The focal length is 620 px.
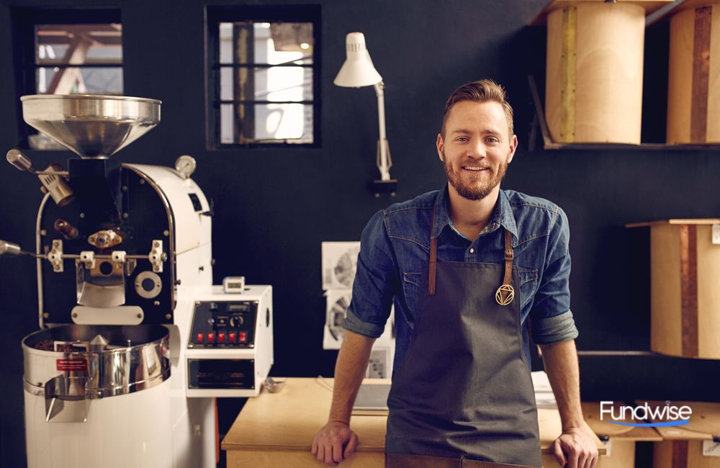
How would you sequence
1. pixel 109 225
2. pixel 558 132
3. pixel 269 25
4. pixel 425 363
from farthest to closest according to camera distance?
pixel 269 25 > pixel 558 132 > pixel 109 225 > pixel 425 363

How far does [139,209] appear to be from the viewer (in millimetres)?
2217

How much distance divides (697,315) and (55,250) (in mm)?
2535

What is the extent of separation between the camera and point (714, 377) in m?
3.00

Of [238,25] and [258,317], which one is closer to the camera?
[258,317]

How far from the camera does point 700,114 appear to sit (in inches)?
102

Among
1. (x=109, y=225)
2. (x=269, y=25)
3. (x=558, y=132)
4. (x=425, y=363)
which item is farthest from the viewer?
(x=269, y=25)

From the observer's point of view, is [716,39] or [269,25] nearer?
[716,39]

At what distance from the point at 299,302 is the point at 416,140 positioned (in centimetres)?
96

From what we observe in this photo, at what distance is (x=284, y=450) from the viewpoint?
1.99m

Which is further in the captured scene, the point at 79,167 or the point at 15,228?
the point at 15,228

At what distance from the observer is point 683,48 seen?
103 inches

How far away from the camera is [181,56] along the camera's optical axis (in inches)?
115

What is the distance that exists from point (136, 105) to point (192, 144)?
2.81ft

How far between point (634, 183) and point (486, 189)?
1452mm

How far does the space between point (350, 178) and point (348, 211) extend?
0.16m

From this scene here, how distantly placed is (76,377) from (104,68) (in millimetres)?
1691

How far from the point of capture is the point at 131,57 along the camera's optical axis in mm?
2922

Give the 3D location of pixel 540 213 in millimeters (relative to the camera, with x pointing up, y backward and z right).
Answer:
(64, -1914, 559)

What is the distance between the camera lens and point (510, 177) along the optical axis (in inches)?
115

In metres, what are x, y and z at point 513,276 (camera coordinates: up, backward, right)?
(-0.13, -1.84, 0.45)

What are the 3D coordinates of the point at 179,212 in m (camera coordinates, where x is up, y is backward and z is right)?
(0.08, -2.33, -0.68)

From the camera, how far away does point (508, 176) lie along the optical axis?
9.57 ft
